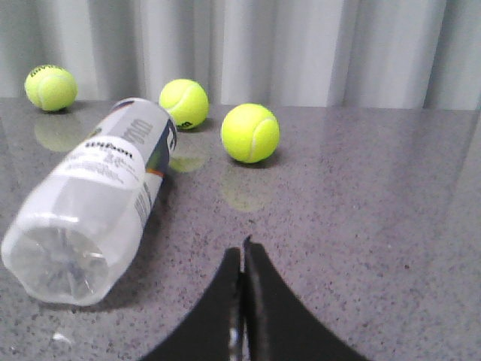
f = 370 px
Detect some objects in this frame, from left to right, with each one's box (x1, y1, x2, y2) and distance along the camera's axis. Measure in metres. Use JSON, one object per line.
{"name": "white plastic bottle", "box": [2, 98, 177, 305], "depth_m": 0.206}
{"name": "yellow tennis ball", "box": [25, 65, 77, 111], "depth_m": 0.533}
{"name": "yellow tennis ball", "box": [159, 79, 209, 129], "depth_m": 0.494}
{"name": "yellow tennis ball", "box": [221, 103, 280, 163], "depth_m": 0.392}

